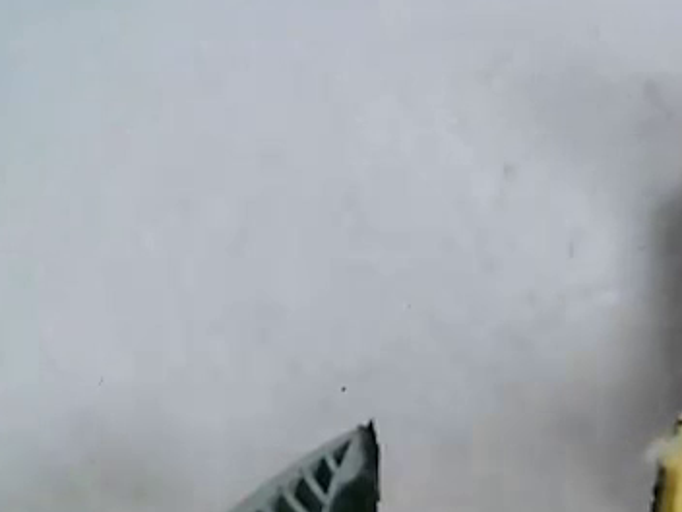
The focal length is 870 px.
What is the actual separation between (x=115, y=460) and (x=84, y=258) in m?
0.060

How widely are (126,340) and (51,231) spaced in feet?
0.139

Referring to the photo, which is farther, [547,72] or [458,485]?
[547,72]

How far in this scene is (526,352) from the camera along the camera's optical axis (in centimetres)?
22.5

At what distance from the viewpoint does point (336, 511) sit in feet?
0.351

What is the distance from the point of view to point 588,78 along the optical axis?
0.931 feet

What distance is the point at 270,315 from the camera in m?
0.233

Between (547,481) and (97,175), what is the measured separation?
15.3 centimetres

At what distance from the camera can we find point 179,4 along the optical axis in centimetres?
30.5

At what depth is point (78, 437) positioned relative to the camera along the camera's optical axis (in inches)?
8.48

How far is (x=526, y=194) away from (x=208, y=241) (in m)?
0.092

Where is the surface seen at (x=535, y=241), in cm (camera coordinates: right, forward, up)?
(5.5, 24.6, 0.4)

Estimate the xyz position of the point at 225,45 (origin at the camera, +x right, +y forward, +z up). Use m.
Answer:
(-0.036, 0.294, 0.067)

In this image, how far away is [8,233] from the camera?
0.825ft

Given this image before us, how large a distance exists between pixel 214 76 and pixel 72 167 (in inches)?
2.07

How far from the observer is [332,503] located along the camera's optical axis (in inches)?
4.21

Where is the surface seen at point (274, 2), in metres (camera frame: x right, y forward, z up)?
(-0.022, 0.305, 0.084)

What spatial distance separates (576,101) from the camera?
27.8 centimetres

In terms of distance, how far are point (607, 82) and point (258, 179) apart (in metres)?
0.118

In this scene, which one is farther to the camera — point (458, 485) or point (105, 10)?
point (105, 10)
